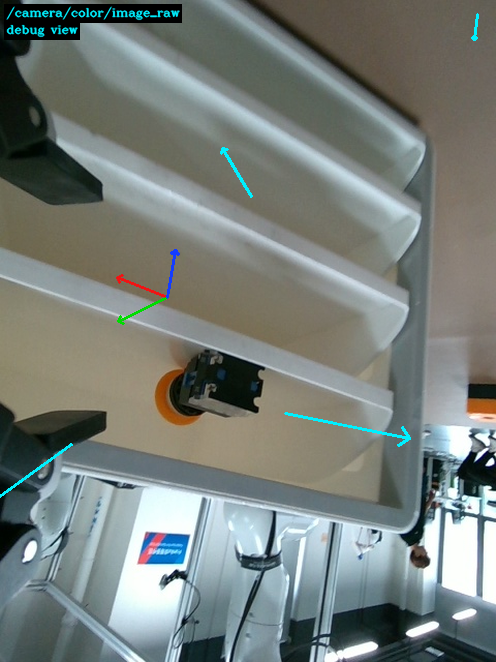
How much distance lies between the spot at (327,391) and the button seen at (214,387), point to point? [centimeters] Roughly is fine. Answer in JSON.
{"estimate_cm": 7}

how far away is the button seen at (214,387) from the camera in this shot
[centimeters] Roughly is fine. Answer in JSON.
{"estimate_cm": 22}

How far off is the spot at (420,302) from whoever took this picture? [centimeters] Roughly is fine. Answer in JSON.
{"estimate_cm": 26}

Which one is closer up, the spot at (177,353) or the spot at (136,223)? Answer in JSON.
{"estimate": "spot at (136,223)"}

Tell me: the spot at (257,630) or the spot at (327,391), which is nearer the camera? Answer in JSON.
{"estimate": "spot at (327,391)"}

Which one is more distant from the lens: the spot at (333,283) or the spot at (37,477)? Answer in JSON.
{"estimate": "spot at (333,283)"}

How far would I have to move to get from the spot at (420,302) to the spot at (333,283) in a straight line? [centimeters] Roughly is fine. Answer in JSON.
{"estimate_cm": 6}

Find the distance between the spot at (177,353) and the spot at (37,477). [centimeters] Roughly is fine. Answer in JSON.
{"estimate_cm": 16}

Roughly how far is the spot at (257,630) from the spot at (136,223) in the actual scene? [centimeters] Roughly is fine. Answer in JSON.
{"estimate_cm": 97}

